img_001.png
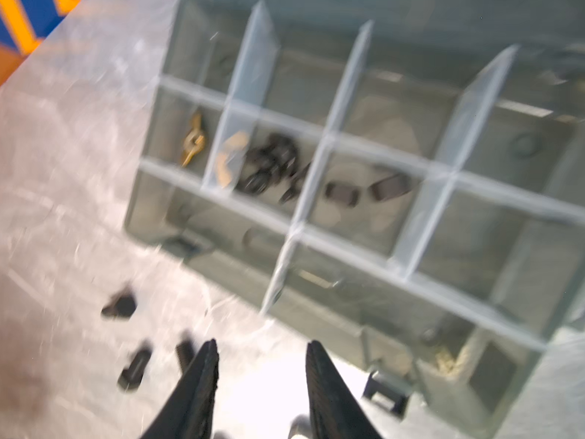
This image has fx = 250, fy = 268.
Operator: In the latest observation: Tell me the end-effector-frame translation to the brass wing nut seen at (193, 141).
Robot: About 62 millimeters to the left, 36 millimeters up and 182 millimeters forward.
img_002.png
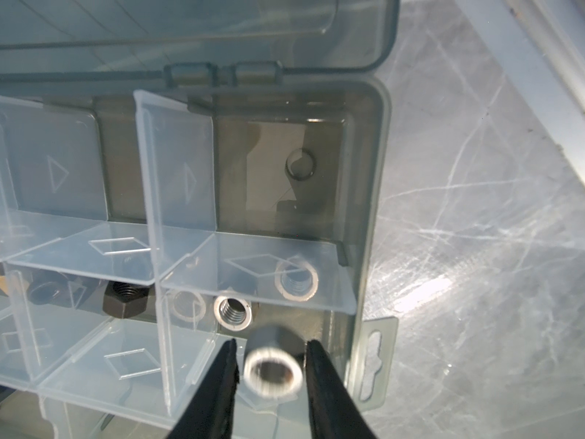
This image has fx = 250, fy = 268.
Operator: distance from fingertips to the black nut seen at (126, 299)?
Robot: Estimated at 97 millimeters.
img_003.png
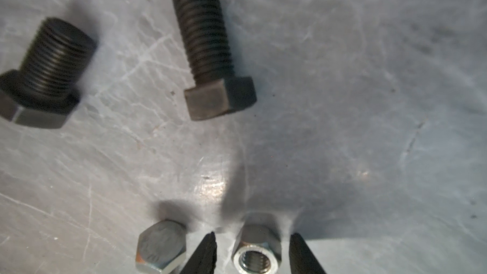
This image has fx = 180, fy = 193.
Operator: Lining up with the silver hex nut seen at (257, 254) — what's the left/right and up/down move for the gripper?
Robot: Go 4 millimeters to the right and 8 millimeters down.
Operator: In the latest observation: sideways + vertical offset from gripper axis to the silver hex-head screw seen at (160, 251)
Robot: Go 47 millimeters to the left and 3 millimeters down.
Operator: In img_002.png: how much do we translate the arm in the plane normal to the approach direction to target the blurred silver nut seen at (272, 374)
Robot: The move is 1 millimeter to the right and 4 millimeters down.
